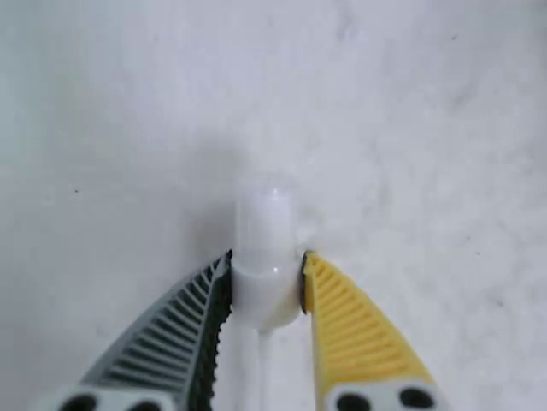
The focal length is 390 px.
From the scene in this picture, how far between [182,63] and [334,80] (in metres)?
0.05

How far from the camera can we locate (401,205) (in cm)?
13.8

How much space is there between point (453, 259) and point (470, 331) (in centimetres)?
2.7

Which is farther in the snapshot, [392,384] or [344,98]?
[344,98]

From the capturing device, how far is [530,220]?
0.13m

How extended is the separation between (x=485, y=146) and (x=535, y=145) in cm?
1.7

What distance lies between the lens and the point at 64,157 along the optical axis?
145 mm

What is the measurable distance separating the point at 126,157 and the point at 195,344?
82 millimetres

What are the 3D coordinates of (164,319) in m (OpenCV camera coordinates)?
(-0.025, 0.029, 0.096)

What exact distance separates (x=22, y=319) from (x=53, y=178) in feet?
0.19

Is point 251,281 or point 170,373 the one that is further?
point 251,281

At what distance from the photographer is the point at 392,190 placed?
0.452ft

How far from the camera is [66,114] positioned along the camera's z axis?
0.470 feet

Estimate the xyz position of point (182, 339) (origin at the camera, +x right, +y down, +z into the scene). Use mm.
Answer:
(-20, 33, 92)

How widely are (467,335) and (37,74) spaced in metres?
0.18

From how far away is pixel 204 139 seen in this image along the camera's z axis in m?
0.14

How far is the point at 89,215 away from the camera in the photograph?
0.484 ft

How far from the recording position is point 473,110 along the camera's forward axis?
0.429 feet

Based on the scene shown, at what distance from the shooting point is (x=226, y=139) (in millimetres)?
141

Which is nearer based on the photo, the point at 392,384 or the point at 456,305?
the point at 392,384

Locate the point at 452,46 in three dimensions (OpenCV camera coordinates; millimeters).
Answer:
(63, -52, 131)
